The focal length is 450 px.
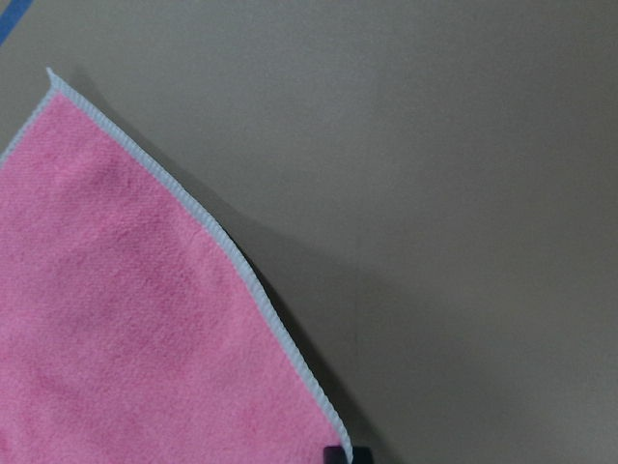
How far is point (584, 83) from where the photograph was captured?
17.6 cm

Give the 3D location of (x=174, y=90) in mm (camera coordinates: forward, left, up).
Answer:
(212, 64, 67)

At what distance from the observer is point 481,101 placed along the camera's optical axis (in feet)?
0.605

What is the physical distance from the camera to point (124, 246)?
0.686 feet

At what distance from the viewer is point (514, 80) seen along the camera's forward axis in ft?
0.595

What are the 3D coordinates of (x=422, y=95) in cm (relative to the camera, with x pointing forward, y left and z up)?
(18.9, -4.8, 5.7)

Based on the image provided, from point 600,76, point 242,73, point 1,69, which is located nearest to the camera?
point 600,76

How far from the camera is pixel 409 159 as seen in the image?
19.1 centimetres

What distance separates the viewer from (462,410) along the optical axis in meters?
0.193

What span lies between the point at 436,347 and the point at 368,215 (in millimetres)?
65

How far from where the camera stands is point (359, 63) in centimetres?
19.3

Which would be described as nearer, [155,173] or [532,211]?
[532,211]

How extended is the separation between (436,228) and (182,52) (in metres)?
0.142

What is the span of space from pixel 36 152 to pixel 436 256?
202 mm

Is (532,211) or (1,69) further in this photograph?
(1,69)

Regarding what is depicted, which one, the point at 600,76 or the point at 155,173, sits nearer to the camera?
the point at 600,76

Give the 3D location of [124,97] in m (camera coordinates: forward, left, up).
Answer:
(0.217, 0.090, 0.065)

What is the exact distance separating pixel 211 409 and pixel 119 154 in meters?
0.126

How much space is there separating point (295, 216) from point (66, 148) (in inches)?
4.74

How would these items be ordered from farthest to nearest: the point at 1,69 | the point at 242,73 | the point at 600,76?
1. the point at 1,69
2. the point at 242,73
3. the point at 600,76

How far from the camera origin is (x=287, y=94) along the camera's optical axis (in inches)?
7.90

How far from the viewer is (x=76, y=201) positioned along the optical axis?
21.5 cm
